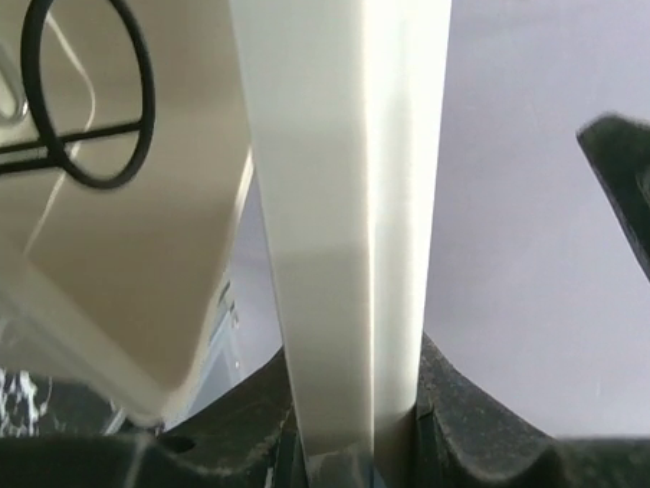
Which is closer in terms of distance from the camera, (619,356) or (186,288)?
(186,288)

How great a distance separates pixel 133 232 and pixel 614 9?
0.41 metres

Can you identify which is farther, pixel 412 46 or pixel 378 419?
pixel 378 419

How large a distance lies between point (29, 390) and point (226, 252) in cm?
18.0

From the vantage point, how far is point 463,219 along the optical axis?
603mm

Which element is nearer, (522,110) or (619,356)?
(522,110)

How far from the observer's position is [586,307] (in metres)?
0.63

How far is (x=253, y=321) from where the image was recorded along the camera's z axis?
0.73m

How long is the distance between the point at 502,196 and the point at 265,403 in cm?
52.0

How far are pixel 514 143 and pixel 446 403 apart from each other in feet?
1.62

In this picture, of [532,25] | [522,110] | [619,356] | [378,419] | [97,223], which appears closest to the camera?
[378,419]

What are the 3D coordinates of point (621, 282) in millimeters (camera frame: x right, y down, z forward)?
(300, 39, 604)

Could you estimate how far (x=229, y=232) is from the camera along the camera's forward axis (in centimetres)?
32.9

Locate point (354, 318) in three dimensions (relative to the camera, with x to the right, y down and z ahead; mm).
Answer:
(4, 9, 73)

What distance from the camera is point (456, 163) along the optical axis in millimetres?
572

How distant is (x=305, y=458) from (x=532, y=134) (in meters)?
0.51

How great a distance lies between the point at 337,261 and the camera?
6.7 centimetres

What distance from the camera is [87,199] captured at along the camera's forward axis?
0.35m

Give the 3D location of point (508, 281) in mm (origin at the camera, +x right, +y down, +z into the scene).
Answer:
(190, 39, 630)

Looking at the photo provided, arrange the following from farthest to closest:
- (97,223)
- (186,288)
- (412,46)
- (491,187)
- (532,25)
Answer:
1. (491,187)
2. (532,25)
3. (97,223)
4. (186,288)
5. (412,46)

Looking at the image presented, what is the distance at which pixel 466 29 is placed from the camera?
51.0 centimetres

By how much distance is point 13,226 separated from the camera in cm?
33.8

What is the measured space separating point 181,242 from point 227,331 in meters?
0.40
